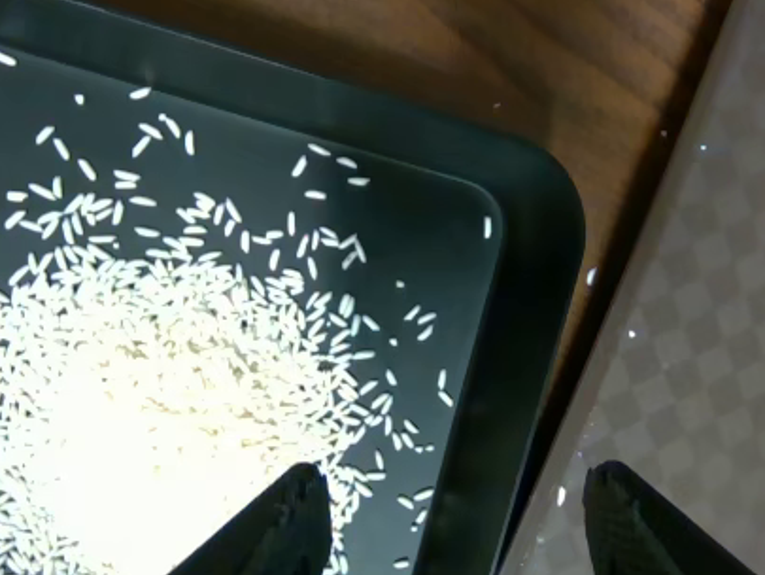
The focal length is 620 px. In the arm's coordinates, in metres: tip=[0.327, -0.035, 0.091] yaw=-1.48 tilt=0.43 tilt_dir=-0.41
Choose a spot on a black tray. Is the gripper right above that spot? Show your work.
Black tray: at (524, 411)
Spot straight below the gripper: (382, 361)
Offset right in the picture ≈ 0.039 m
Offset up in the picture ≈ -0.012 m
Picture right, in the arm's axes = (cos(yaw), sin(yaw)) = (cos(-1.48), sin(-1.48)) = (0.091, -0.996)
Picture up, in the arm's axes = (-sin(yaw), cos(yaw)) = (0.996, 0.091)
Move = offset right × picture right + offset up × picture up = 0.039 × (0.091, -0.996) + (-0.012) × (0.996, 0.091) = (-0.008, -0.040) m
Target = tip + move = (0.327, -0.035) + (-0.008, -0.040) = (0.319, -0.075) m
Length of the move = √((-0.008)² + (-0.040)²) = 0.041 m
Lined up (within 0.02 m)? 0.041 ≥ 0.02, so no
